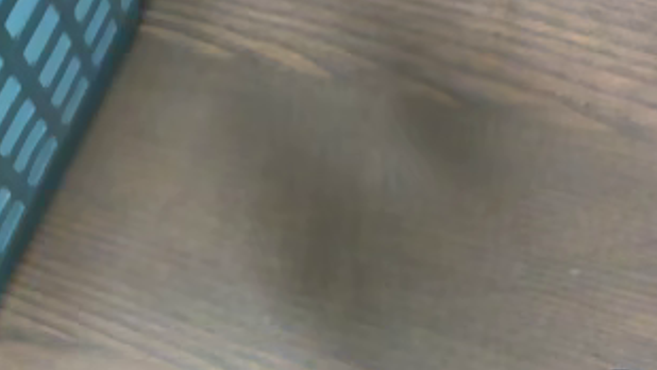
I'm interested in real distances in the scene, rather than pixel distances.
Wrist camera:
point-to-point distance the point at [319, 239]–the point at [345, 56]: 0.113 m
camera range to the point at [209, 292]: 0.365 m
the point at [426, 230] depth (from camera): 0.380 m
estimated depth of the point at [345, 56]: 0.413 m
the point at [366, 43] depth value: 0.416 m
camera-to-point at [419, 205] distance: 0.384 m
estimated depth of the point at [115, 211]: 0.377 m
